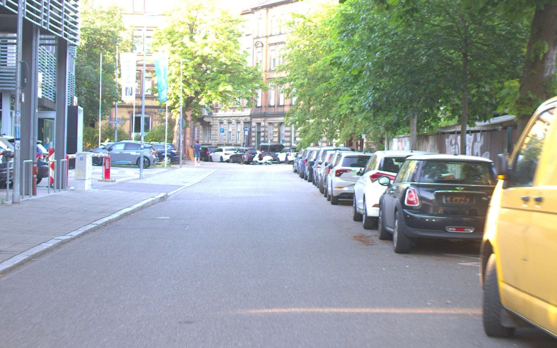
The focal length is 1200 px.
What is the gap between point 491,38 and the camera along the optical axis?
3179 centimetres

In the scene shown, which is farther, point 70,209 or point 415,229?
point 70,209

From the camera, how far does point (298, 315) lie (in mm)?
10436

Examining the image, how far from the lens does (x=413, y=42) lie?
105ft

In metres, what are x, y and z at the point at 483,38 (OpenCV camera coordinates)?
(5.49, -3.61, 32.11)

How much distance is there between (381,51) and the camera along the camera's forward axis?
110 feet

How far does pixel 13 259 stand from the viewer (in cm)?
1463

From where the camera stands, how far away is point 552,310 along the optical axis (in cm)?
789

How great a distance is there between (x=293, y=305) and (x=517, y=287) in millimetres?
2725

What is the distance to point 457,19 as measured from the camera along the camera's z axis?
3174 centimetres

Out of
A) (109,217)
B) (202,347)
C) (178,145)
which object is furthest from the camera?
(178,145)

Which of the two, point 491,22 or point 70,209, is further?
point 491,22

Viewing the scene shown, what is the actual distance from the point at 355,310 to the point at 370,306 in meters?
0.36

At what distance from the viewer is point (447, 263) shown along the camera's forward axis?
15.7 meters

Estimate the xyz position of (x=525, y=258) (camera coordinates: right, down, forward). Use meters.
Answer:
(1.76, 0.60, 8.57)

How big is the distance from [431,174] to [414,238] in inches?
36.6

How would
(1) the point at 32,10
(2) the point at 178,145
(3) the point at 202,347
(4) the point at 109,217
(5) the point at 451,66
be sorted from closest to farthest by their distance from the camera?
(3) the point at 202,347 < (4) the point at 109,217 < (1) the point at 32,10 < (5) the point at 451,66 < (2) the point at 178,145

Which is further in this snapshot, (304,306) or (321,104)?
(321,104)

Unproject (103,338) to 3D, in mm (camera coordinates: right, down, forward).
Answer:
(-1341, 1252, 9176)

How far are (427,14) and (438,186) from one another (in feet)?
43.0

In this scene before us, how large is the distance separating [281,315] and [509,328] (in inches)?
83.0

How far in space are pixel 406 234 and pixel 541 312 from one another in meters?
8.71

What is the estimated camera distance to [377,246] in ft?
59.1
